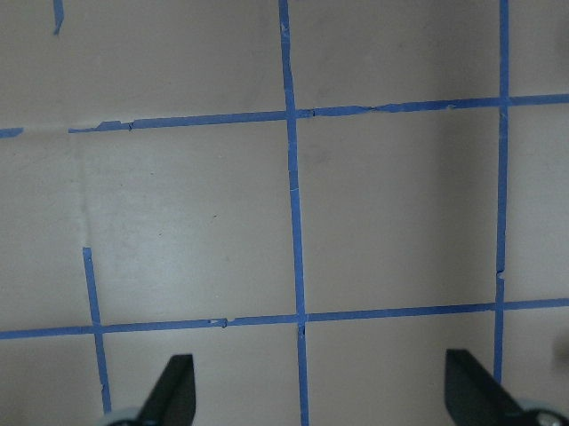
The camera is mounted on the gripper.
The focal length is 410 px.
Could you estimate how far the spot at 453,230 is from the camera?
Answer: Around 0.481 m
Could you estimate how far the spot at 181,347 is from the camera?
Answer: Around 0.503 m
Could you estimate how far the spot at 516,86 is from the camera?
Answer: Around 0.456 m
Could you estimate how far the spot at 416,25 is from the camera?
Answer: Around 0.447 m
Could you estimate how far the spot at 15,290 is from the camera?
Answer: Around 0.492 m
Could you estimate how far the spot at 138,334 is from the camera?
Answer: Around 0.500 m
